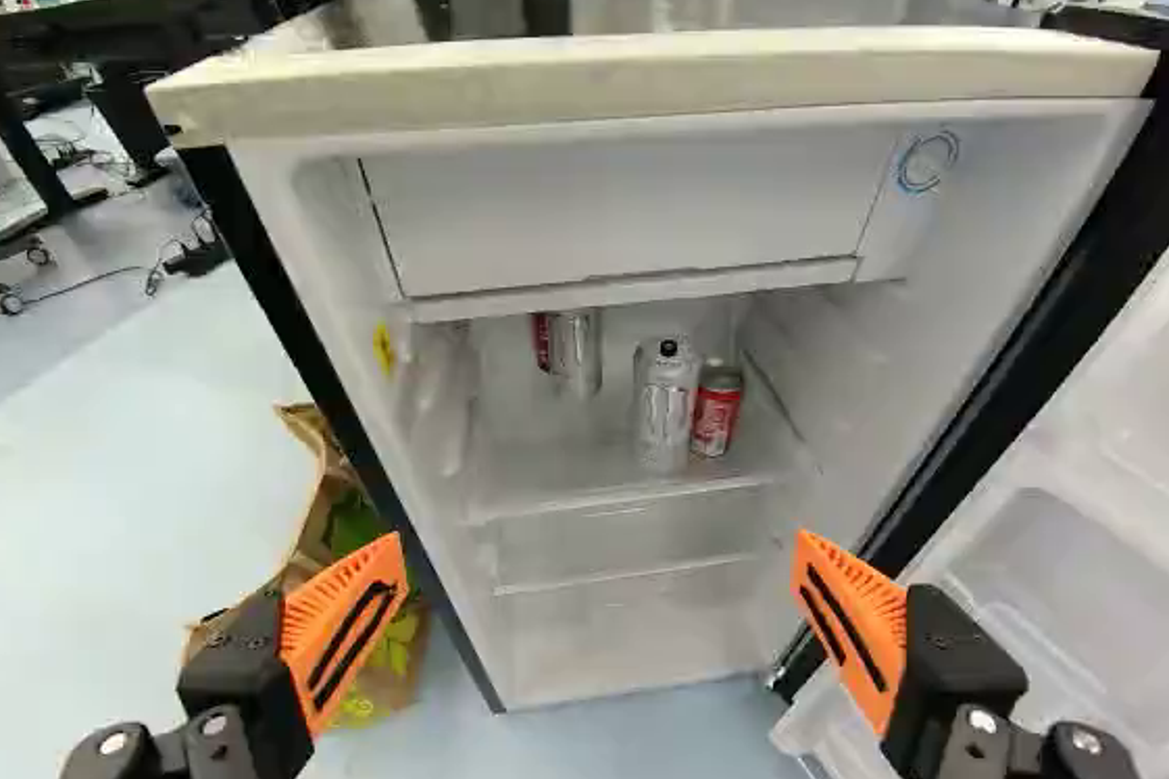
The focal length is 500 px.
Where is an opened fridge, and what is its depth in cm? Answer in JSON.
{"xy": [655, 88], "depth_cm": 19.7}
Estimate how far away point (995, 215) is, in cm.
30.8
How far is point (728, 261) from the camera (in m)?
0.358
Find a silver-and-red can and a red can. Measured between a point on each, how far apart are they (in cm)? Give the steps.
Silver-and-red can: at (574, 350), depth: about 58.6 cm
Red can: at (717, 411), depth: about 52.4 cm
Offset in the image plane: about 17.1 cm
Depth offset = 58.6 - 52.4 = 6.2 cm
Distance = sqrt(offset in the image plane^2 + depth offset^2) = sqrt(17.1^2 + 6.2^2) = 18.2 cm
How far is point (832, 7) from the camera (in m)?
0.264
